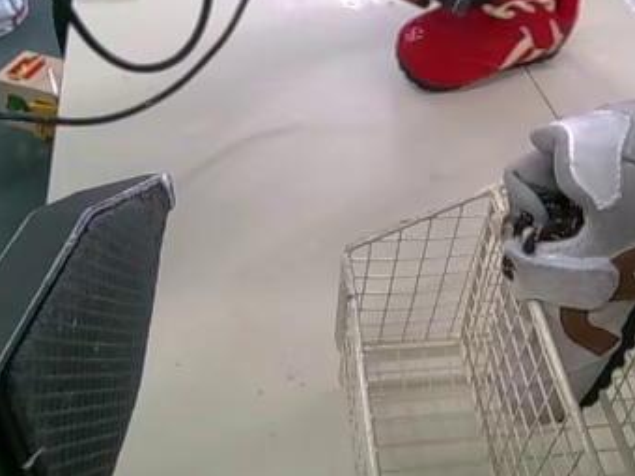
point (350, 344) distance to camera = 33 centimetres
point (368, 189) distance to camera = 51 centimetres
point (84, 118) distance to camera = 54 centimetres
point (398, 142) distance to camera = 54 centimetres
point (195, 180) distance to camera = 50 centimetres
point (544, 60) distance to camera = 62 centimetres
